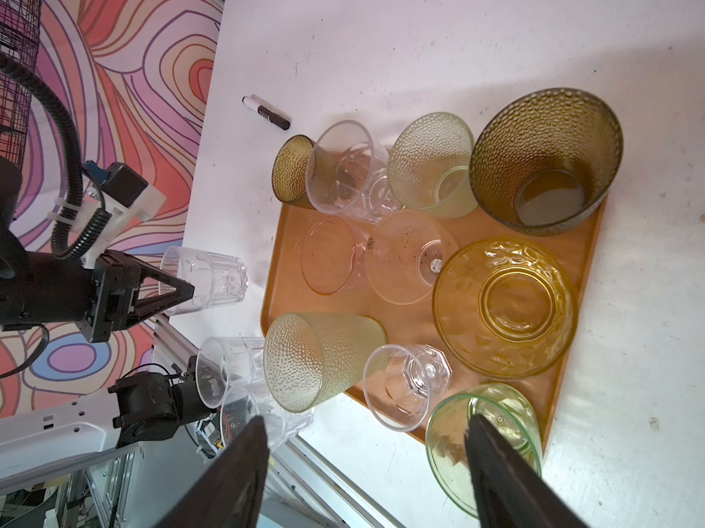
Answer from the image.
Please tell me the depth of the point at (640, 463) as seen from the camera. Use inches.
7.8 inches
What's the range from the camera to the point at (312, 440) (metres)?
0.392 metres
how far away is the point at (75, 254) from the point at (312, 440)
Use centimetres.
31.9 centimetres
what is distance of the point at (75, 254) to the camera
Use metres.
0.266 metres
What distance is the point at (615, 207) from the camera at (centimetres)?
21.9 centimetres
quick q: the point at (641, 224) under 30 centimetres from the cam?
yep
